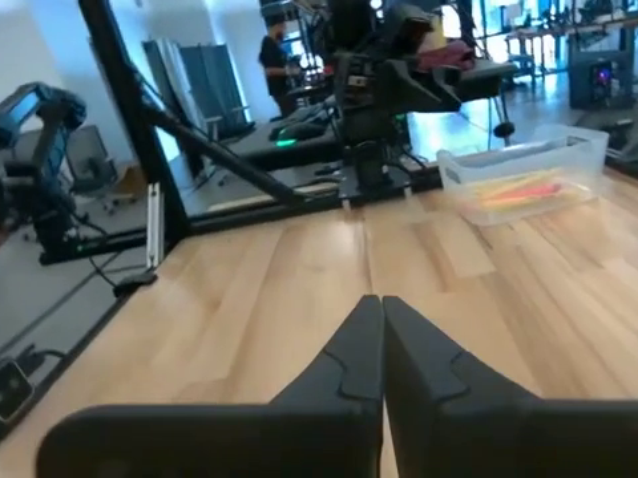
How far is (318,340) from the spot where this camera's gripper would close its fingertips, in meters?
0.31

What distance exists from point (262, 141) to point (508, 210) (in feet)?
2.58

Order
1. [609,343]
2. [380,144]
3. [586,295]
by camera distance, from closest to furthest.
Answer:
[609,343] < [586,295] < [380,144]

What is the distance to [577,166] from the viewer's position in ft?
1.73

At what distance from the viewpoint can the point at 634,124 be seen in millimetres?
2401

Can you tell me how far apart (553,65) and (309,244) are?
4346 millimetres

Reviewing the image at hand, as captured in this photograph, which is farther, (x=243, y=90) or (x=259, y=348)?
(x=243, y=90)

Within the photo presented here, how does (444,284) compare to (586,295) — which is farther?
(444,284)

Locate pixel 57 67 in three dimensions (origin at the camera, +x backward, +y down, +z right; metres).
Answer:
(-4.258, -1.664, -2.516)

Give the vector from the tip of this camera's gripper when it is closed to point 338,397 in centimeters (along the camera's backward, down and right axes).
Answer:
(5.0, 0.3, -1.3)

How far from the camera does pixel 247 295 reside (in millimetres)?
525

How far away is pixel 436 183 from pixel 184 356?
489mm

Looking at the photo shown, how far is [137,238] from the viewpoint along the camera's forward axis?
0.79 m

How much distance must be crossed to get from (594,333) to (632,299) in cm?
6.2

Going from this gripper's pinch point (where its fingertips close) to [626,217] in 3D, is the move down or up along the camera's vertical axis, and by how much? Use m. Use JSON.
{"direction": "up", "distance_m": 0.045}

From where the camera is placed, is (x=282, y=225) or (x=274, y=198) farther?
(x=274, y=198)

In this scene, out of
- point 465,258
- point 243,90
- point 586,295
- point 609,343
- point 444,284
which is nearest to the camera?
point 609,343

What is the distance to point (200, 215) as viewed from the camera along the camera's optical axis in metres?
0.82

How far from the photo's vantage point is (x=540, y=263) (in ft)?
1.44

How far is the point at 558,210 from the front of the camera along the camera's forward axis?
1.778 ft

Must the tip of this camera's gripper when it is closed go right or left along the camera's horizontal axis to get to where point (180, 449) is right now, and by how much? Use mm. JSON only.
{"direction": "left", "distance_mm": 27}

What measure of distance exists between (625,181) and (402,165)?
34.1cm

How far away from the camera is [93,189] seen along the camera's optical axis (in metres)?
4.34

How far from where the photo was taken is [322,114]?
3.833 feet

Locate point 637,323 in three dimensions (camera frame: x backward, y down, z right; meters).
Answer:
(-0.328, 0.067, 0.255)

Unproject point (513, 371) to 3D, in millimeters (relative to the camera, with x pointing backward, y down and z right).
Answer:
(-315, 99, 146)

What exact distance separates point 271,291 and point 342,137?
0.32 meters
